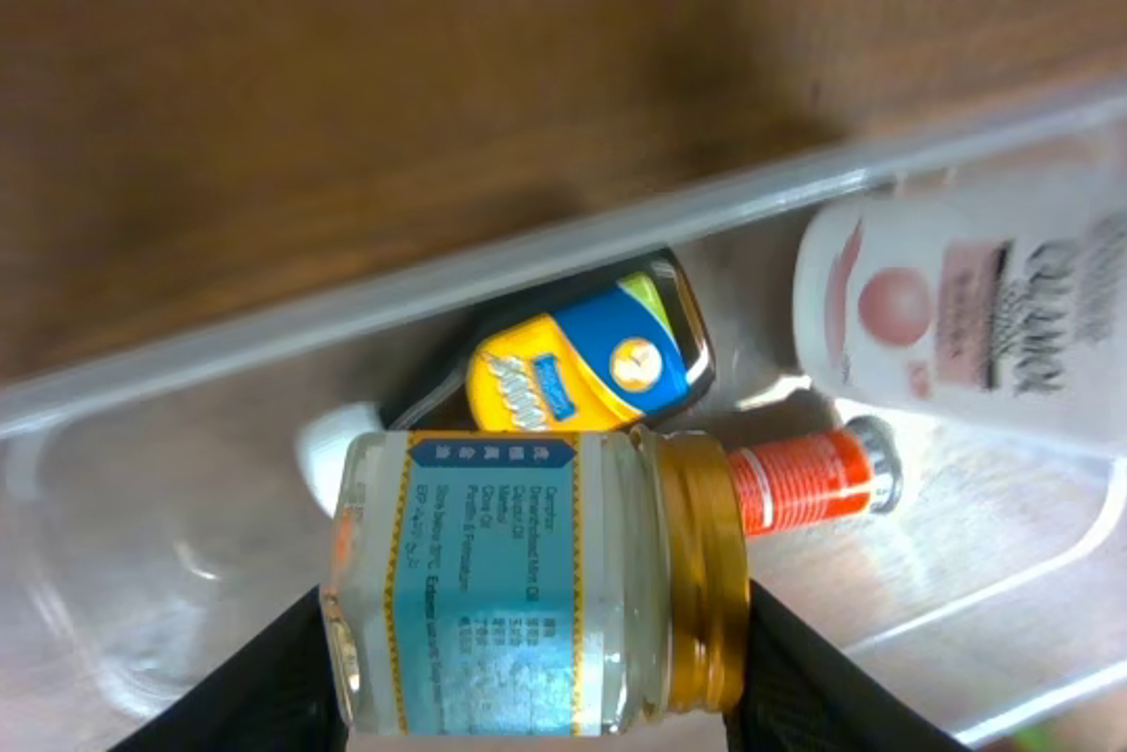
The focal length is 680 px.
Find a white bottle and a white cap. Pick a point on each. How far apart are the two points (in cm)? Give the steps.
White bottle: at (1002, 312), depth ≈ 15.6 cm
White cap: at (324, 439), depth ≈ 19.2 cm
Difference across the image ≈ 17.2 cm
Depth difference = 19.2 − 15.6 = 3.6 cm
Distance = √(difference across the image² + depth difference²) = √(17.2² + 3.6²) = 17.6 cm
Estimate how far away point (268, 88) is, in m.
0.183
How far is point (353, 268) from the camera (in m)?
0.197
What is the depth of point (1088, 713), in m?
0.304
